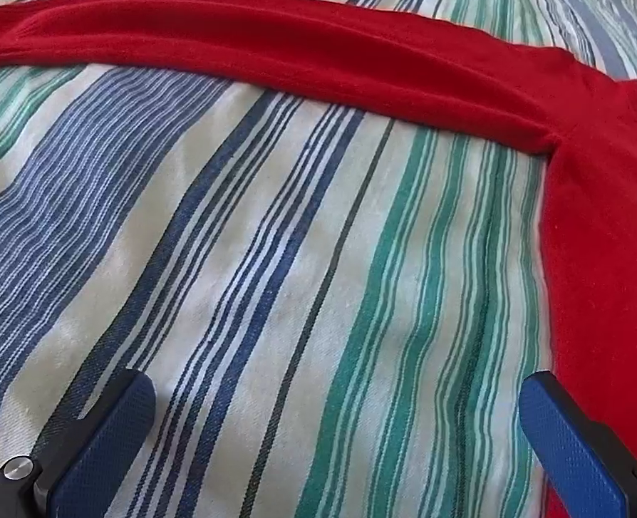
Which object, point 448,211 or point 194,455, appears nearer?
point 194,455

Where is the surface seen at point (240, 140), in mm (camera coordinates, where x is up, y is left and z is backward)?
(46, 31, -167)

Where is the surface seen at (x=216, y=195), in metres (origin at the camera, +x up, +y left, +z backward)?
(0.022, 0.036, -0.151)

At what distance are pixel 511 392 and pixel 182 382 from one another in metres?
0.11

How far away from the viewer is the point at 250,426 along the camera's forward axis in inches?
4.52

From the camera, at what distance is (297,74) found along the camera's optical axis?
0.19 meters

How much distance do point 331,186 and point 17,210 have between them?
118mm

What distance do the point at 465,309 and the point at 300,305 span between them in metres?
0.06

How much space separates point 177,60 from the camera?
6.98 inches

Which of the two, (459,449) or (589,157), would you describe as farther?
(589,157)

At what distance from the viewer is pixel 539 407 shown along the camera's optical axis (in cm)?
9.5

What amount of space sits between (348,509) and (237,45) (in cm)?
19.7

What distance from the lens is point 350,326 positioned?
0.458ft

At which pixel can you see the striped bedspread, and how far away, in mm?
[269, 274], 141 mm

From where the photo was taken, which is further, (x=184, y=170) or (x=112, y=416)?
(x=184, y=170)

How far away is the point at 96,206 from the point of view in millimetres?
135

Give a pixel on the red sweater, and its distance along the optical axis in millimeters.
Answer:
(625,274), 189 millimeters

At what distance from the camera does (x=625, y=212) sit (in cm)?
21.8

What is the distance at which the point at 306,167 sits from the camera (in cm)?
16.9
